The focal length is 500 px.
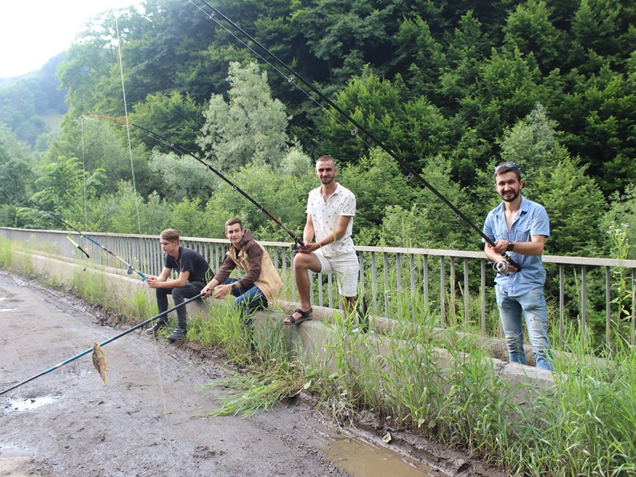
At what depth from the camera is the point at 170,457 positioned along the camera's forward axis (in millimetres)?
3587

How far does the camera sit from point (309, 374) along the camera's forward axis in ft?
15.1

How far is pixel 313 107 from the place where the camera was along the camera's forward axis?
33.3 m

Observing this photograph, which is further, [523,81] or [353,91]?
[353,91]

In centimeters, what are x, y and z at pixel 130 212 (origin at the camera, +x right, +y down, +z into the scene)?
(-613, -87, 1644)

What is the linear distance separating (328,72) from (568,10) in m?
15.2

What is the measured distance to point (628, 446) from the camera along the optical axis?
8.90 feet

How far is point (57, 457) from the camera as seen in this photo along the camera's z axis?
3612 mm

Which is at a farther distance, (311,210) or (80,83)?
(80,83)

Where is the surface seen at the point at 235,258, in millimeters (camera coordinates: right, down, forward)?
(-952, 238, 5845)

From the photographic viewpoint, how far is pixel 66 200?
64.9ft

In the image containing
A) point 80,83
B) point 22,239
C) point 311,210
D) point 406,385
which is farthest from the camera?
point 80,83

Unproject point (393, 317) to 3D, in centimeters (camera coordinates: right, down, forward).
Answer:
(60, 64, 407)

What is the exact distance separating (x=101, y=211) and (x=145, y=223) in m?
1.80

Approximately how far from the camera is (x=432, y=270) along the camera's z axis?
374 inches

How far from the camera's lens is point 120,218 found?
15.9 metres

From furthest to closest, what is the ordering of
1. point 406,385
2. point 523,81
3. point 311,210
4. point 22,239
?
1. point 523,81
2. point 22,239
3. point 311,210
4. point 406,385

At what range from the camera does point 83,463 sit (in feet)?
11.5

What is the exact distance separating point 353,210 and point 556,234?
12.0 metres

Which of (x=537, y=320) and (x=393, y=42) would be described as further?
(x=393, y=42)

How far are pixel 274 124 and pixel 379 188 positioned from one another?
11.8 metres

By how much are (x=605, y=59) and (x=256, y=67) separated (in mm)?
19012

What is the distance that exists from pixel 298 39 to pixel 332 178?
110 ft
